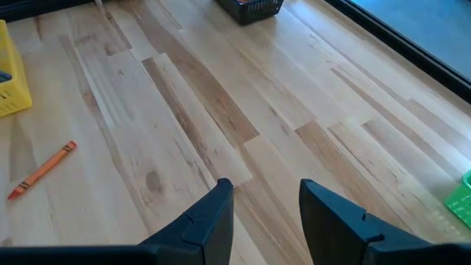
**Question:** If the camera panned left, would the orange-red crayon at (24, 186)'s distance from the centre of the view grow?
**Answer:** No

**Question:** In the camera's view, shifting the gripper which way, left or right, would narrow the sideways gap to the orange-red crayon?
**Answer:** Left

